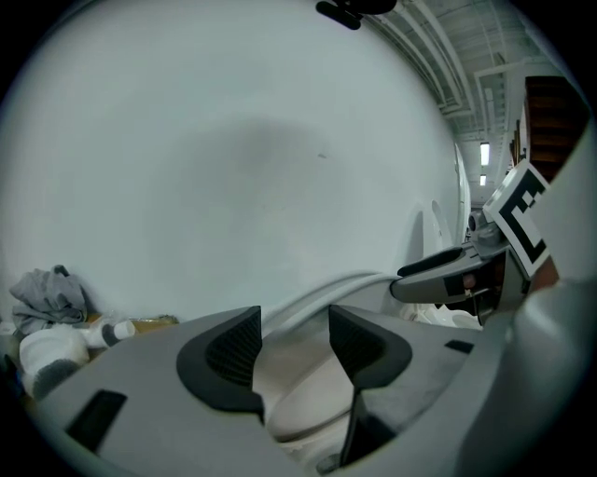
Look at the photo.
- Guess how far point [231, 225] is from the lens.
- 0.280 m.
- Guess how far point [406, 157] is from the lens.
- 0.530 m.
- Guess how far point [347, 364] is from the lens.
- 0.078 m.
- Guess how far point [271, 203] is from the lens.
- 0.309 m.
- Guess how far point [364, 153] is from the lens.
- 0.408 m.
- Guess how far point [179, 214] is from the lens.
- 0.232 m.
